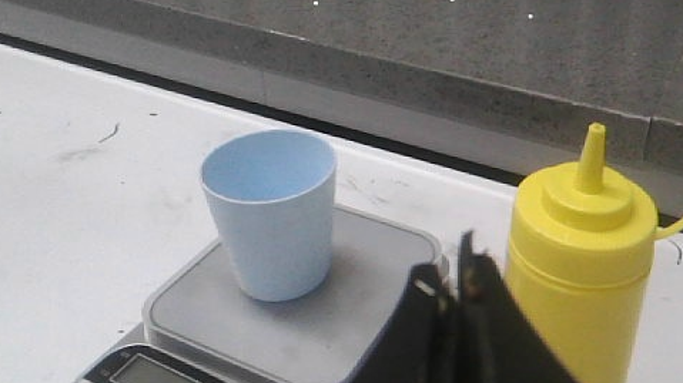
Q: If a robot cleared objects in order of distance from the camera, farthest first, would the cup be cleared before the bottle at (x=583, y=228)?
Options: yes | no
A: yes
Q: If a tool must reach the cup from the side not facing the bottle at (x=583, y=228), is that right or left, from the camera's view?
Options: left | right
A: left
Q: Turned upside down by a half turn, would the image show the scale at (x=223, y=375) in its left half?
Options: no | yes
A: no
Q: A robot ignoring depth compares the image sizes of the bottle at (x=583, y=228) and the cup. Would it overestimate or underestimate the true size of the bottle at (x=583, y=228) relative to the cup?
Options: overestimate | underestimate
A: overestimate
Q: After rotating the picture half a turn, is the cup on the left or right of the bottle at (x=583, y=228)?
Options: left | right
A: right
